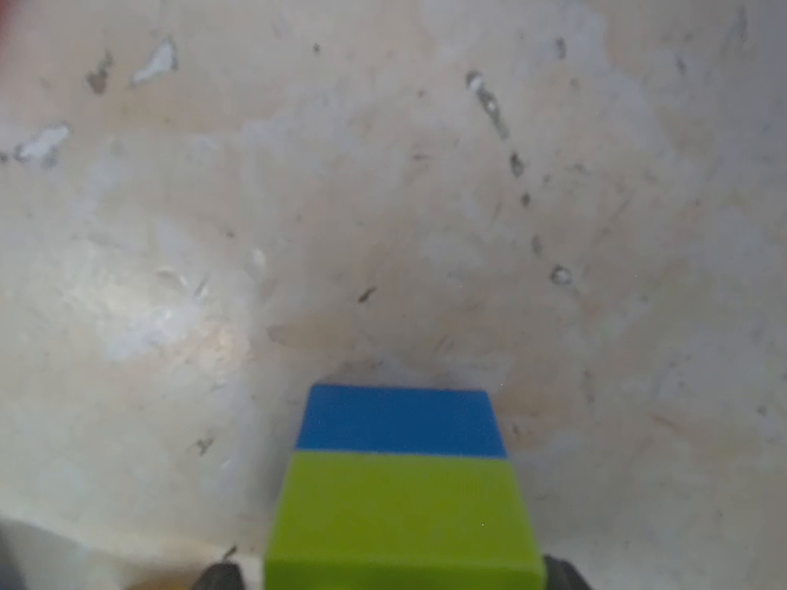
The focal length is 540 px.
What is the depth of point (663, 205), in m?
0.085
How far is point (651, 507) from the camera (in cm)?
10.1
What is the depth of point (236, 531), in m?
0.104
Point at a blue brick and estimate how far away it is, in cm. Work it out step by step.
Position in the image: (357, 420)
Endpoints: (304, 417), (496, 424)
Span in pixels = √((496 − 304)² + (424 − 417)²) = 192 px
Real span ≈ 3.0 cm
Depth = focal length × real span ÷ span in pixels = 540 × 3.0 ÷ 192 = 8.4 cm
